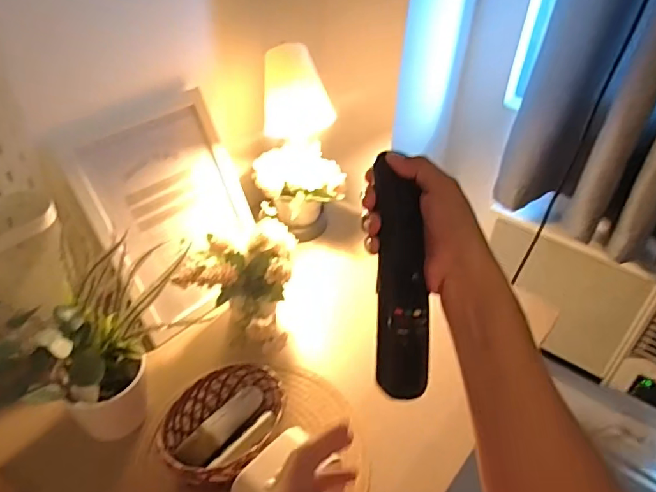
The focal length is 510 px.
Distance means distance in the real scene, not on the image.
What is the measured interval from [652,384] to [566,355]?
172 mm

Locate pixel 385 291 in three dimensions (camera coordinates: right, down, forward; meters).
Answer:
(0.042, 0.034, 0.376)

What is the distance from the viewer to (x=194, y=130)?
77.5cm

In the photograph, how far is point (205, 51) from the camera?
0.778 metres

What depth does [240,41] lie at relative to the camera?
0.863m

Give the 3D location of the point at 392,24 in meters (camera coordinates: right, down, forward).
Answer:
(0.111, -0.382, 0.875)

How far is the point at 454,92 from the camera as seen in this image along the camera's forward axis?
1.106 m

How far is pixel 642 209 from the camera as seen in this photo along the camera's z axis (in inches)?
35.48

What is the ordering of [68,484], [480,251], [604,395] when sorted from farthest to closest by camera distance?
[604,395], [68,484], [480,251]

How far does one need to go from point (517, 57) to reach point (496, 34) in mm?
63

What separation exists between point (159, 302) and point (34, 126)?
0.909 ft

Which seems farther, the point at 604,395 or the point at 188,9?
the point at 604,395

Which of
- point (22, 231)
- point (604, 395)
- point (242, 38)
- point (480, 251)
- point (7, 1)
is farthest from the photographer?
point (604, 395)

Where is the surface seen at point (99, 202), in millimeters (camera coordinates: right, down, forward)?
(-308, -58, 683)

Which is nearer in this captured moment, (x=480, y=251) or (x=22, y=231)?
(x=480, y=251)

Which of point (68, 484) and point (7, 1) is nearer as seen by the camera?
point (7, 1)

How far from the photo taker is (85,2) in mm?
600

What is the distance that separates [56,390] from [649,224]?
96.4 cm

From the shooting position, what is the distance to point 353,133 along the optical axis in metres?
0.988

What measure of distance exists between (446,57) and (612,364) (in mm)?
754

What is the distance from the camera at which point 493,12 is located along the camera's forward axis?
1.002m

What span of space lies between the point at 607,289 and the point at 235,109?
2.695ft

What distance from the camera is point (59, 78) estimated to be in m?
0.604
